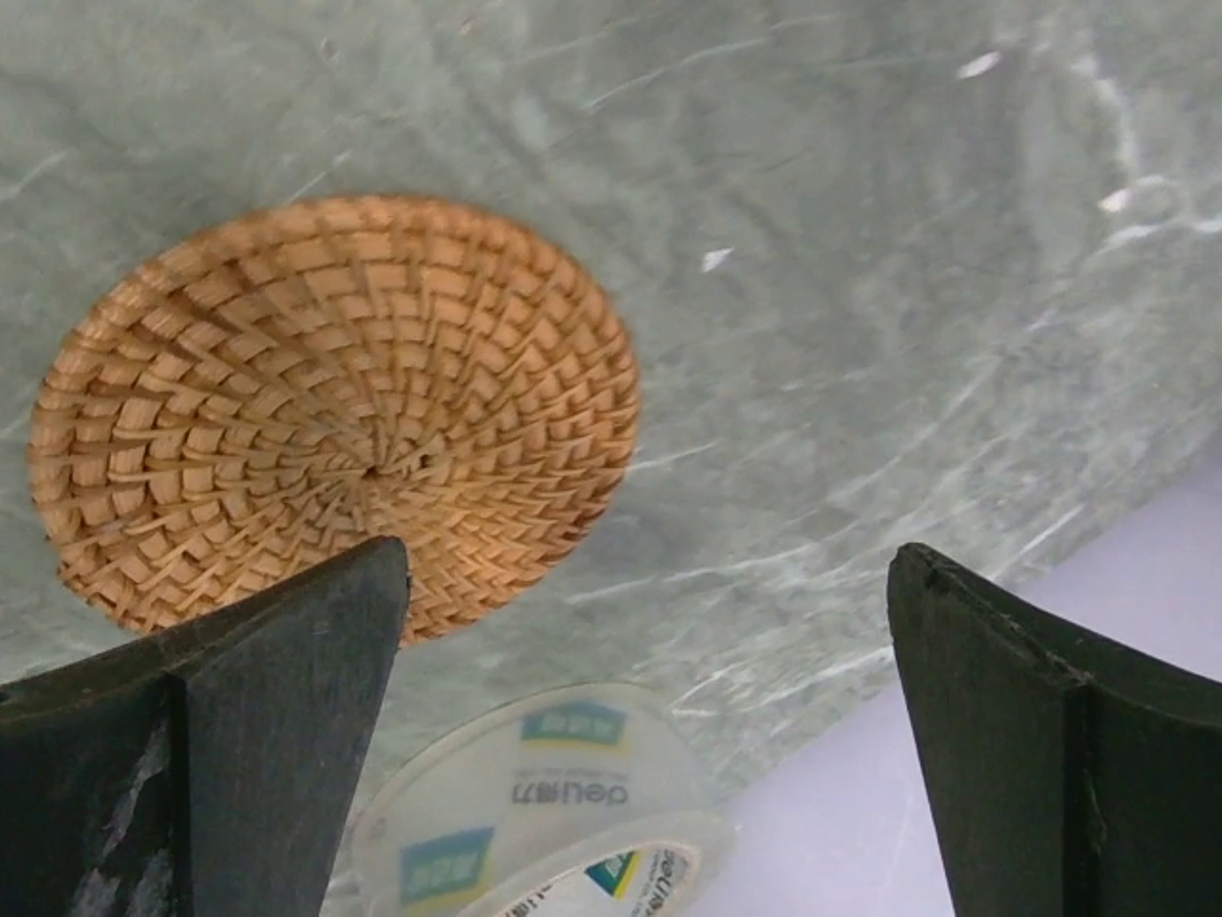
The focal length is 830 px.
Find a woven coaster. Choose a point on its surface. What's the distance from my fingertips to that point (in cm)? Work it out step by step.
Where the fingertips would meet: at (645, 559), depth ≈ 14.9 cm
Woven coaster: at (350, 377), depth ≈ 14.1 cm
Forward = object depth - fingertip depth = 14.1 - 14.9 = -0.8 cm
Right of the fingertips ≈ -5.0 cm
Down from the fingertips ≈ -3.2 cm
Total distance = sqrt(forward^2 + right^2 + down^2) = sqrt((-0.8)^2 + (-5.0)^2 + (-3.2)^2) = 6.0 cm
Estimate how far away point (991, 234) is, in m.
0.203
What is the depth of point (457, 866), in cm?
21.6
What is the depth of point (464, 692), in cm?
22.2
